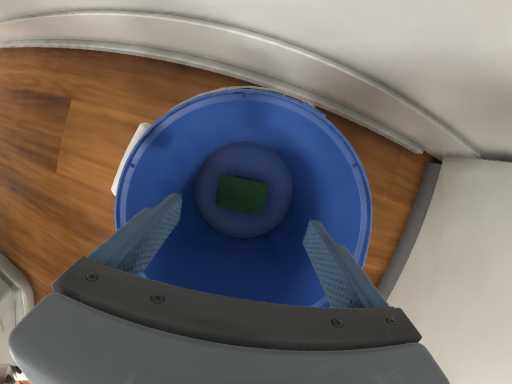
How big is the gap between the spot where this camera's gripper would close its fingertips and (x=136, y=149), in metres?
0.131

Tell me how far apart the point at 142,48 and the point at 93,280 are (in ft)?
1.672

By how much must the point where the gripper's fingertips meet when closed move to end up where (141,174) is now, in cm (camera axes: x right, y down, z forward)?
(-11.9, -4.5, 4.2)

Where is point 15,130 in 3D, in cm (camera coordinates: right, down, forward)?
(-70.7, -18.1, 42.9)

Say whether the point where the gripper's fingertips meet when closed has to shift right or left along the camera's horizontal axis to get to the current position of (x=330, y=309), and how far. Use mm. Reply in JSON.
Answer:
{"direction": "right", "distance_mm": 37}

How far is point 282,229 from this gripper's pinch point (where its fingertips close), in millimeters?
275

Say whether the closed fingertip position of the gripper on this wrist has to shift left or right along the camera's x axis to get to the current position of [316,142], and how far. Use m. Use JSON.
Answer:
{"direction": "right", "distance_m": 0.082}

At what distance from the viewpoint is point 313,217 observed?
37.9 centimetres

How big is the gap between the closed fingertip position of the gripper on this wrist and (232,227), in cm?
29.9

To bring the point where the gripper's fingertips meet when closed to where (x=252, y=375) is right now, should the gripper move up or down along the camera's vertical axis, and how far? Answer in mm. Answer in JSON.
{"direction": "down", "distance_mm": 18}

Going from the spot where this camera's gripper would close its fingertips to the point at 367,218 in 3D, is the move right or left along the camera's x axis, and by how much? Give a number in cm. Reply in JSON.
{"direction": "right", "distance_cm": 13.4}

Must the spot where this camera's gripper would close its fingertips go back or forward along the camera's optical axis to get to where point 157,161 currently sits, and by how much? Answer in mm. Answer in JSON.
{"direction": "forward", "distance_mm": 65}

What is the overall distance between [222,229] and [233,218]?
3.4 centimetres

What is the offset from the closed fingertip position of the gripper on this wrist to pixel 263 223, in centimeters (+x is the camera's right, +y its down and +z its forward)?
(2.6, 4.2, 29.4)

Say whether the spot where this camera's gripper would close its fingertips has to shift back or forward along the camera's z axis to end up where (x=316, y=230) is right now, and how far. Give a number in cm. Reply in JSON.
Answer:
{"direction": "back", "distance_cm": 2.2}

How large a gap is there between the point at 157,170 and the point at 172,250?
12.1 centimetres

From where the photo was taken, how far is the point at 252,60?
372 mm

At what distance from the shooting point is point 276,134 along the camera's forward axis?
348mm

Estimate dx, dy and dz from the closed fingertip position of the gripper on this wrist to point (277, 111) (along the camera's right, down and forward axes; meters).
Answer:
(0.033, -0.111, 0.038)

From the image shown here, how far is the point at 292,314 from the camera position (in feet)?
0.231
